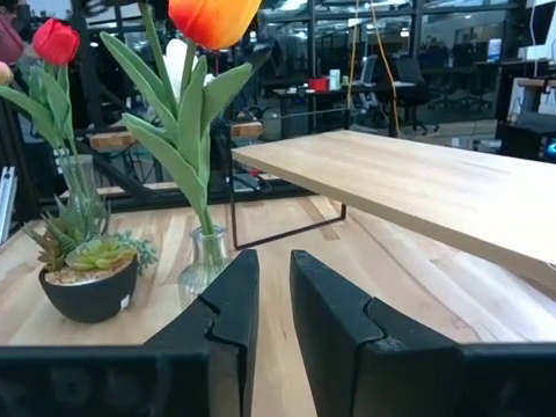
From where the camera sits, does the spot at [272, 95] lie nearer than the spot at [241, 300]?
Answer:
Nope
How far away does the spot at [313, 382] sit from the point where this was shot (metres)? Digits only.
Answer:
0.08
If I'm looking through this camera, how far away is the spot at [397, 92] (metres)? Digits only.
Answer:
4.38
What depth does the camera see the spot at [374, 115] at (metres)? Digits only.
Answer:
4.35
